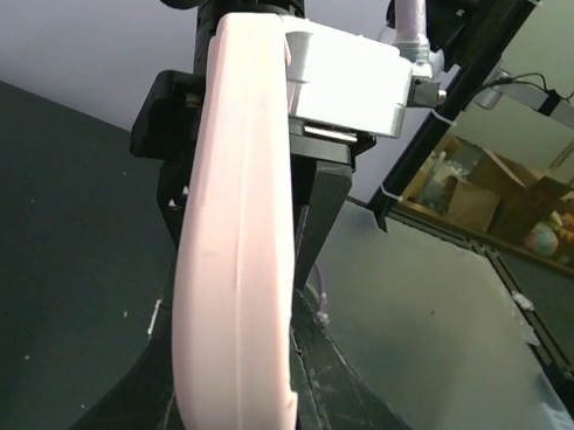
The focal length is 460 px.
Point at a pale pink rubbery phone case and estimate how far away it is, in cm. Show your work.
Location: (236, 254)
Opposite edges: (184, 223), (292, 221)
Span in the image = √((292 − 184)² + (223 − 221)²) = 108 px
Physical span ≈ 1.5 cm
Distance = focal length × physical span / span in the image = 460 × 1.5 / 108 = 6.4 cm
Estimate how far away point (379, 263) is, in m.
0.71
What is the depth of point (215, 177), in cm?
6.7
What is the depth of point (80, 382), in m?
0.37
